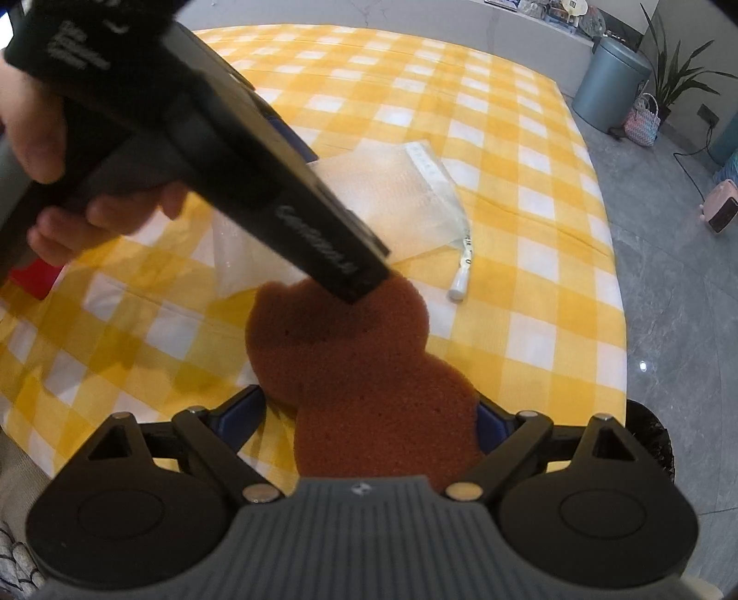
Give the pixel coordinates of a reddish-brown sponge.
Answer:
(365,369)

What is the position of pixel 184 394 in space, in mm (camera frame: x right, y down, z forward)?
(-89, 41, 151)

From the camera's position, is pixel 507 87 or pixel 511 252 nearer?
pixel 511 252

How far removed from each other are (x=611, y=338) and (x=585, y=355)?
2.8cm

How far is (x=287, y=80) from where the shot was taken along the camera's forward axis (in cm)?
27.5

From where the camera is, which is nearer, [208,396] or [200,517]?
[200,517]

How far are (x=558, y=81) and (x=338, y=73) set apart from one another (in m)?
1.369

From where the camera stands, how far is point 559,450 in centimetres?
7.5

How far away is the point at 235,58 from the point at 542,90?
366mm

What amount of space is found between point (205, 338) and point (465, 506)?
0.496 ft

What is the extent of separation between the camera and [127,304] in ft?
0.555

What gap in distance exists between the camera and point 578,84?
3.368 ft

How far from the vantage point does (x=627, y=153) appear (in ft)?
3.158

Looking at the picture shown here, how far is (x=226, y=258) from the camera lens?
0.184 m

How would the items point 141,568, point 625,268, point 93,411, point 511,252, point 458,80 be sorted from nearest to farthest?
point 141,568
point 93,411
point 511,252
point 458,80
point 625,268

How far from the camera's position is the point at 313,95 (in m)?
0.262

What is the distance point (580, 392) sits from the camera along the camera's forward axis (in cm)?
16.1

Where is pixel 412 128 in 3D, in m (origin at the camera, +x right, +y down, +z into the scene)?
(0.037, -0.142, 0.243)
